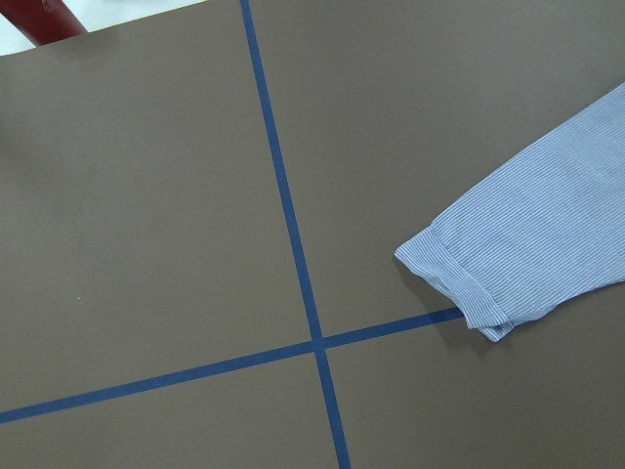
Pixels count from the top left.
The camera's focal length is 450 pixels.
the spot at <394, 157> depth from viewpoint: 44.6 centimeters
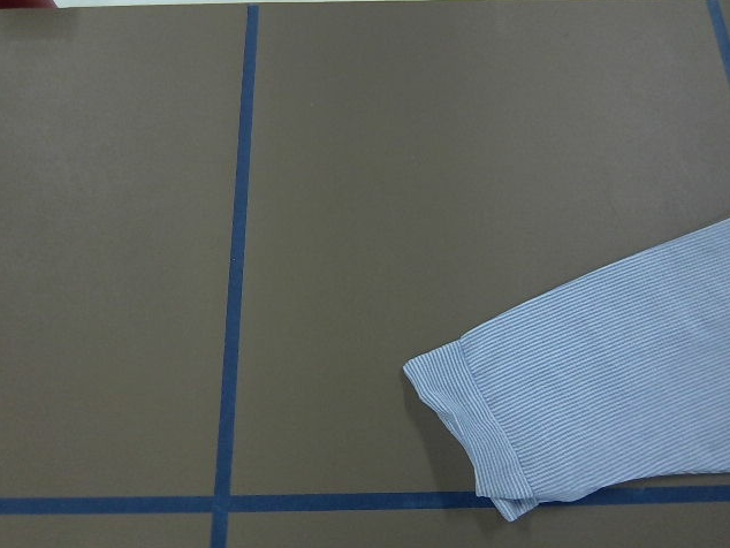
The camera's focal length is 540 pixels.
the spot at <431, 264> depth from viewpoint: 38.9 centimeters
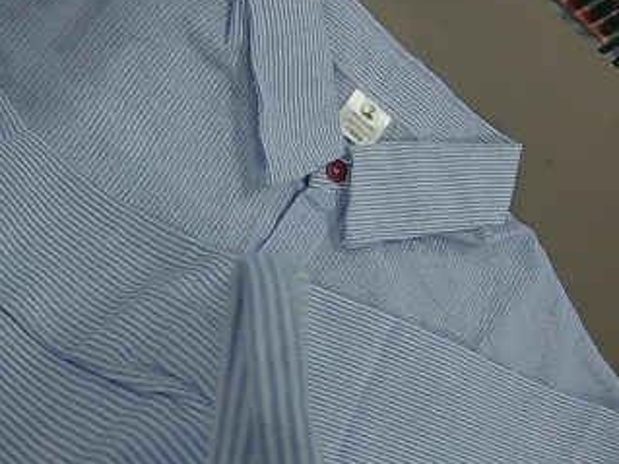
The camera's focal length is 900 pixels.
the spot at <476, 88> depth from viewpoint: 51.1 centimeters
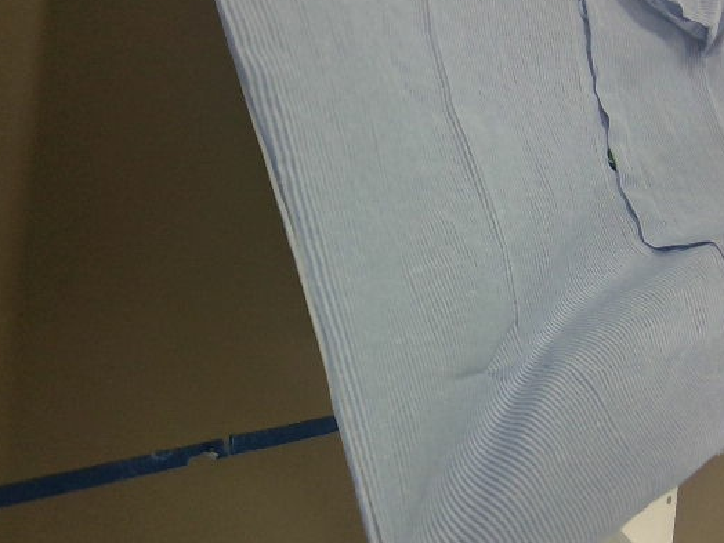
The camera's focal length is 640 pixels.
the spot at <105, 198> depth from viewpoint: 27.2 centimeters
